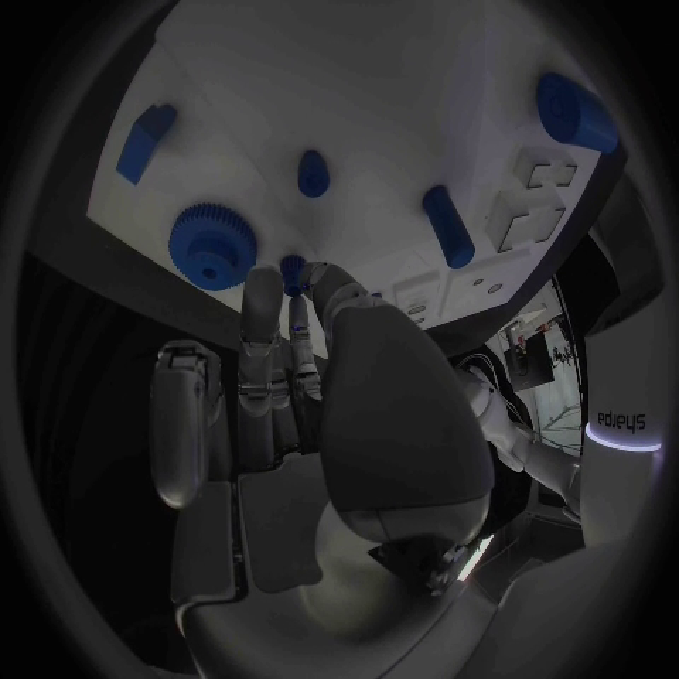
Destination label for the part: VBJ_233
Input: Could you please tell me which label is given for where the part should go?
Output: The part should go to the place labelled VBJ_233.
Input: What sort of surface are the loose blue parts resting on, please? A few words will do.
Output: A pale, flat work surface.
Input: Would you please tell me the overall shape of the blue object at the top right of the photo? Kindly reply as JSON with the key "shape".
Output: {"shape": "cylinder"}
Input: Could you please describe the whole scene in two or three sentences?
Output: A grey robotic hand reaches towards a pale work surface and holds a small blue toothed part between its fingers. Several other blue parts, including a large gear and some rounded pieces, are spread across the surface. A white robot arm with a glowing ring is visible on the right, and the edges of the view are dark.
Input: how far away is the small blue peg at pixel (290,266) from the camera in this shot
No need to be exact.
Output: 135mm
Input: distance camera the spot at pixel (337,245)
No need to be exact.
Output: 120mm
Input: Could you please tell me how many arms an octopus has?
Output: An octopus has eight arms.
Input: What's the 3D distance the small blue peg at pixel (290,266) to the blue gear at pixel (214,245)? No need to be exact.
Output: 56mm
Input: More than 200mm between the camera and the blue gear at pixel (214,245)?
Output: no
